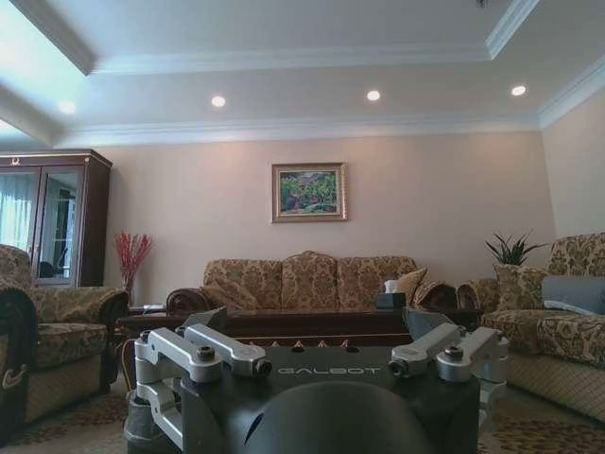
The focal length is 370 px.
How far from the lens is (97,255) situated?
12.257ft

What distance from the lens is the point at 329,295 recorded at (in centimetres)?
342.9

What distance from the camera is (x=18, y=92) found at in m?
3.42

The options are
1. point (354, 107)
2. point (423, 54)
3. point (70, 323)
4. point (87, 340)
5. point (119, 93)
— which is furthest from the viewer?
point (354, 107)

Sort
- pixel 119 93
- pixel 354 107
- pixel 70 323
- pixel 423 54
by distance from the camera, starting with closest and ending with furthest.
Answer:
pixel 70 323
pixel 423 54
pixel 119 93
pixel 354 107

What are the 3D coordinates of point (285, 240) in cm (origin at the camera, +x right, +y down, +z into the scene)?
(-12.6, 10.8, 385.7)

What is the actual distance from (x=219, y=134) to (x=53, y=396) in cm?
295.8

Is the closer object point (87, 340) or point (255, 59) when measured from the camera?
point (87, 340)

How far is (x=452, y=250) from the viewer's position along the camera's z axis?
3.79 m

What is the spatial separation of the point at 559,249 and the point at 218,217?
3007 millimetres

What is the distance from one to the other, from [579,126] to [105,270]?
16.154 ft

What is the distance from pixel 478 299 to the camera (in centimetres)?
247.2

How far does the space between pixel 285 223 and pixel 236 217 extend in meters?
0.52

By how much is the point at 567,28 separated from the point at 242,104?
9.149 feet

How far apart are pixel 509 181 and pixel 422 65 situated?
1667mm

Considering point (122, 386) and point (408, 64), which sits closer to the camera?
point (122, 386)

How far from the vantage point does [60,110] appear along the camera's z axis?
3.74 m

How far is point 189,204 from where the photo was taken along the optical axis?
395.3cm

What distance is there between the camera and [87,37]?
286.0 cm

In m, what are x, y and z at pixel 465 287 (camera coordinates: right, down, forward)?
(1.188, 0.400, 2.591)

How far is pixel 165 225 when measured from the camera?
3918 mm

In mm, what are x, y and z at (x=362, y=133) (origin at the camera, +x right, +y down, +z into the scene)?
(718, -1061, 4051)

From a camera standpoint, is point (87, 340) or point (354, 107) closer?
point (87, 340)
